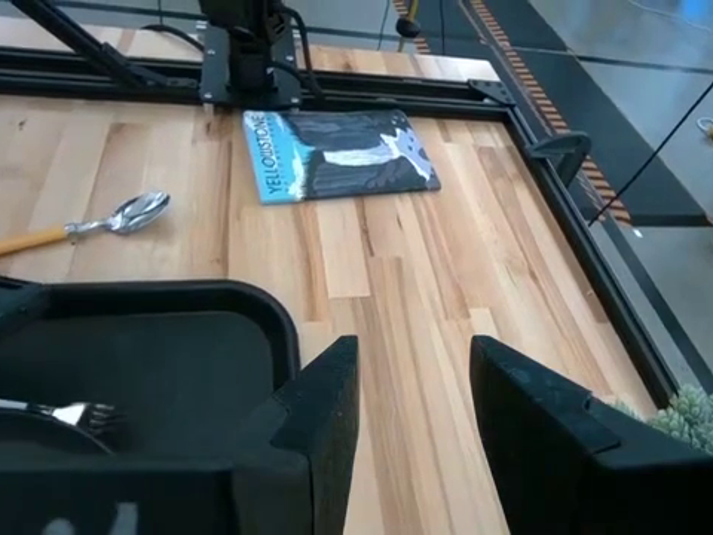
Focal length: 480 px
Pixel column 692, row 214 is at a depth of 207.3 centimeters.
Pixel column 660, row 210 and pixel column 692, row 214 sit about 16.1 centimeters from each other.
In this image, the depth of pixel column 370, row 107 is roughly 66.6 centimeters.
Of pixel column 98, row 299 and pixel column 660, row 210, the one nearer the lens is pixel column 98, row 299.
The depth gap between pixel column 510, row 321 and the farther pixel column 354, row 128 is 15.4 centimeters.
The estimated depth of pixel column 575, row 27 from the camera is 325.2 centimeters.
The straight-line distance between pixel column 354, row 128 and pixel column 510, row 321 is 32.2 centimeters.
